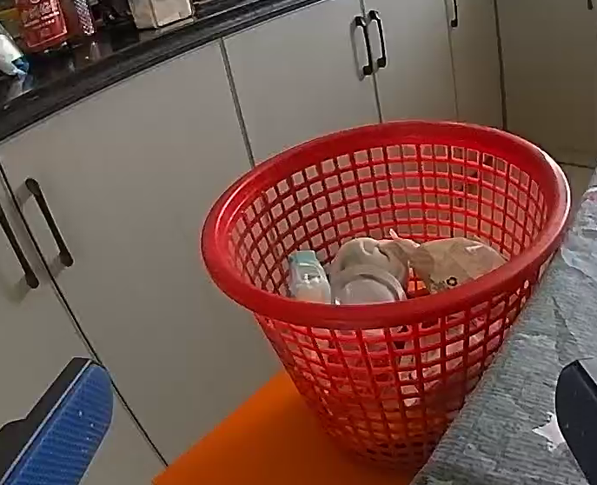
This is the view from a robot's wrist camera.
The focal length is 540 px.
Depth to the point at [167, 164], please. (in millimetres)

758 millimetres.

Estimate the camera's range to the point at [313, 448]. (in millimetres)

366 millimetres.

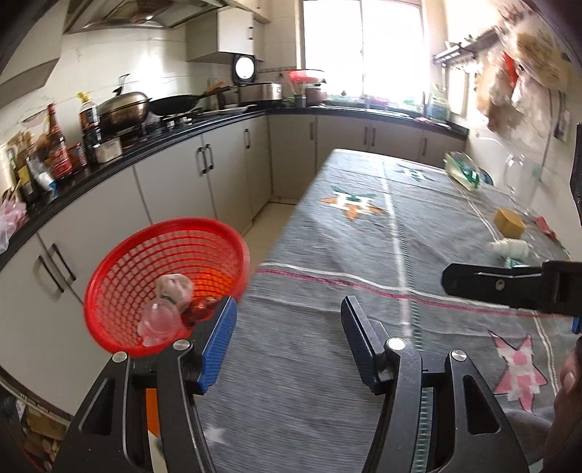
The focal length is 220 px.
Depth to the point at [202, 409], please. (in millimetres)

108 millimetres.

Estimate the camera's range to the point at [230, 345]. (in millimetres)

149 millimetres.

